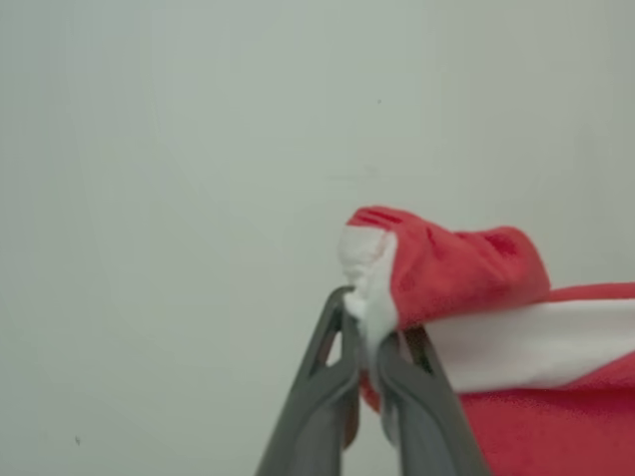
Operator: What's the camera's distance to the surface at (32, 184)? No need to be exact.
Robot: The surface at (32, 184) sits about 53 cm away.
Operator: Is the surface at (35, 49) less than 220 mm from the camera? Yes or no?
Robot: no
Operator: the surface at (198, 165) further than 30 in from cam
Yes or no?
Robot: no
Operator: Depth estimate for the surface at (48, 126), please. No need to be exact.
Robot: 52 cm or so.
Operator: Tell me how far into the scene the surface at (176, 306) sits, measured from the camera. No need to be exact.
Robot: About 58 cm from the camera.
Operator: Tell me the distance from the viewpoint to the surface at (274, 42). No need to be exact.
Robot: Estimated at 58 cm.
